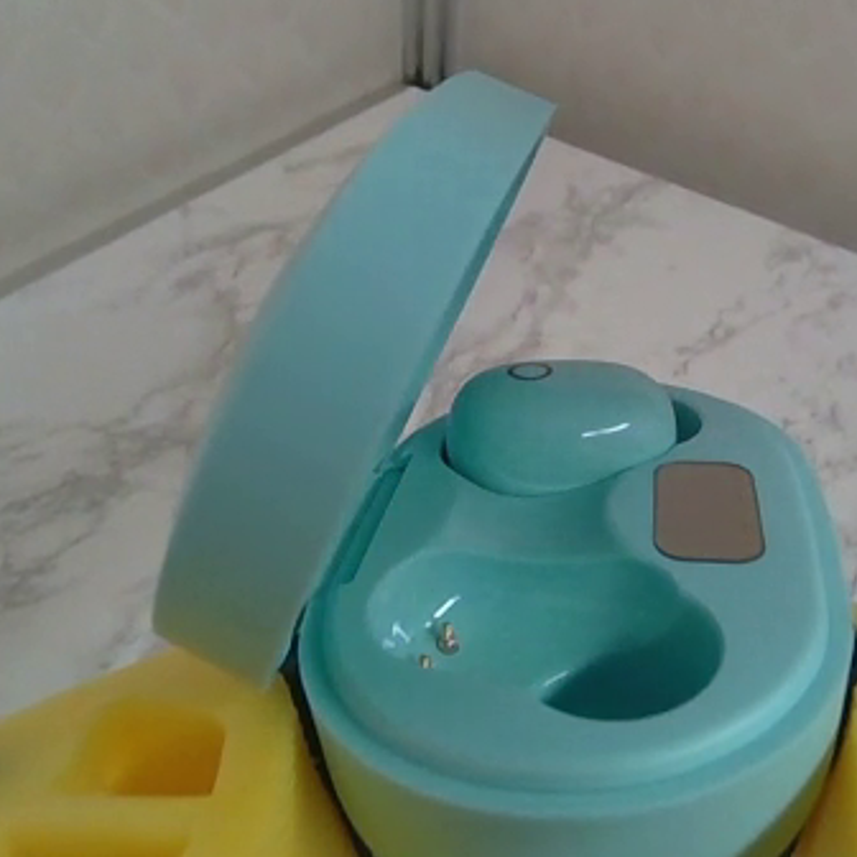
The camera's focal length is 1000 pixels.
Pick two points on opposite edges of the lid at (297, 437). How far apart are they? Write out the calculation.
True span ≈ 4.5 cm
Endpoints: (192, 649), (479, 75)
Apparent span = √((479 - 192)² + (649 - 75)²) = 642 px
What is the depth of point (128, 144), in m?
0.65
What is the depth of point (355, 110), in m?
0.81
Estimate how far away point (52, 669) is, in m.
0.39
